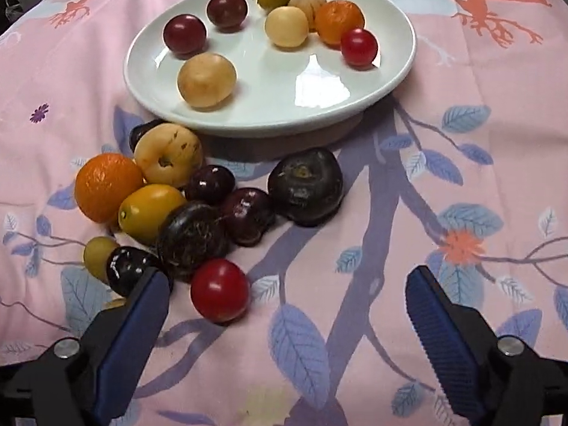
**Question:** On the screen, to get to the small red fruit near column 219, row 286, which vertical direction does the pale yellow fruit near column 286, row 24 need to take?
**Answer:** Down.

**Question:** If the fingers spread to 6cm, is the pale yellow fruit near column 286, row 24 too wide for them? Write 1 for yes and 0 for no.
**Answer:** 0

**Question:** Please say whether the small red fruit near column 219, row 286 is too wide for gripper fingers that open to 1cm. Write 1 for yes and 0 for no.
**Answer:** 1

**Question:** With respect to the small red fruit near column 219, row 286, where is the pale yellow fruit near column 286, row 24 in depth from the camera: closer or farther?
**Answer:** Farther.

